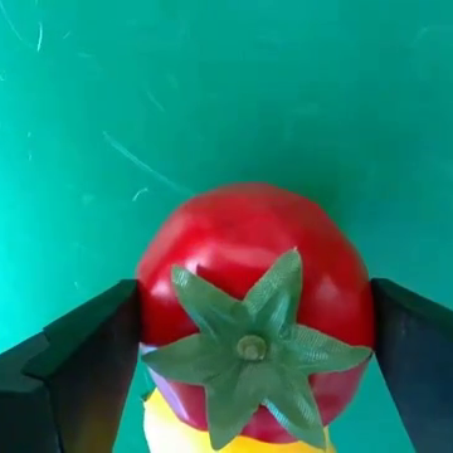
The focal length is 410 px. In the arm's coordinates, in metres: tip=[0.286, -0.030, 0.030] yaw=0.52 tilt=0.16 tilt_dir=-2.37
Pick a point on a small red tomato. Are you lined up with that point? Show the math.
Small red tomato: at (254, 313)
Spot straight below the gripper: (258, 301)
Offset right in the image ≈ 0.001 m
Offset up in the image ≈ 0.012 m, ignoring height (the point only appears below the landing spot because of the viewpoint)
Image right, in the arm's axes = (cos(yaw), sin(yaw)) = (cos(0.52), sin(0.52)) = (0.868, 0.497)
Image up, in the arm's axes = (-sin(yaw), cos(yaw)) = (-0.497, 0.868)
Move = offset right * image right + offset up * image up = 0.001 * (0.868, 0.497) + 0.012 * (-0.497, 0.868) = (-0.005, 0.011) m
Target = tip + move = (0.286, -0.030) + (-0.005, 0.011) = (0.281, -0.019) m
Distance to move = sqrt((-0.005)^2 + 0.011^2) = 0.012 m
Lined up (within 0.02 m)? 0.012 < 0.02, so yes
